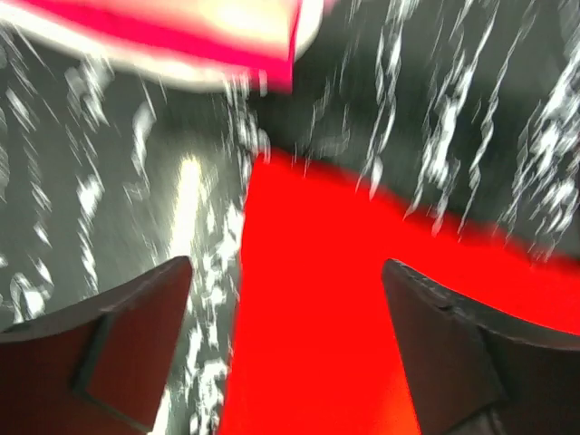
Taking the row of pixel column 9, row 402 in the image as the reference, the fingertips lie above it.
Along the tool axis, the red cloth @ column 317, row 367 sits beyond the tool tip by 3.3cm.
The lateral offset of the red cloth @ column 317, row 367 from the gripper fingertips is 2.8cm right.
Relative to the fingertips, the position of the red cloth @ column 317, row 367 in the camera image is lower.
